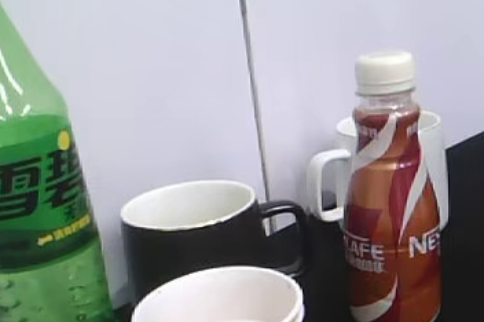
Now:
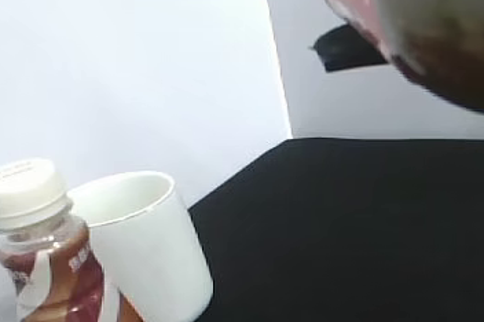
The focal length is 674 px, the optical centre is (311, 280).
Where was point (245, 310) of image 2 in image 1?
[478, 235]
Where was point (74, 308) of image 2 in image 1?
[402, 165]
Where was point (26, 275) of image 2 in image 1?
[376, 132]
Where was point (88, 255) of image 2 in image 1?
[416, 129]
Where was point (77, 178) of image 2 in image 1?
[348, 113]
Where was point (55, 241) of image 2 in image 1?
[402, 110]
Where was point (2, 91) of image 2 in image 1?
[315, 29]
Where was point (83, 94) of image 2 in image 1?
[366, 45]
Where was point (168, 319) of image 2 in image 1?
hidden
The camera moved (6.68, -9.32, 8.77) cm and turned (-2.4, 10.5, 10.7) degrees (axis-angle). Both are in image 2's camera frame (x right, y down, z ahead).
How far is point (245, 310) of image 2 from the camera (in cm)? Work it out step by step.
In image 1: (478, 235)
Lens distortion: small
With the camera's turn undone = (478, 235) rotated by (2.4, -10.5, -10.7) degrees = (339, 190)
Disparity in y = 190 - 310 = -120 px
Pixels from centre = 190 - 280 = -90 px
Depth = (focal length * move down - pixels from centre * move ahead) / disparity = (674 * (-9.32) - (-90) * 8.77) / (-120) = (-6281.68 - (-789.3)) / (-120) = -5492.38 / (-120) = 45.8 cm
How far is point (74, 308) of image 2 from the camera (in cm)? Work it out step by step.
In image 1: (402, 165)
Lens distortion: small
With the camera's turn undone = (402, 165) rotated by (2.4, -10.5, -10.7) degrees = (253, 133)
Disparity in x = 253 - 74 = 179 px
Pixels from centre = 253 - 311 = -58 px
Depth = (focal length * move right - pixels from centre * move ahead) / disparity = (674 * 6.68 - (-58) * 8.77) / 179 = (4502.32 - (-508.66)) / 179 = 5010.98 / 179 = 28.0 cm
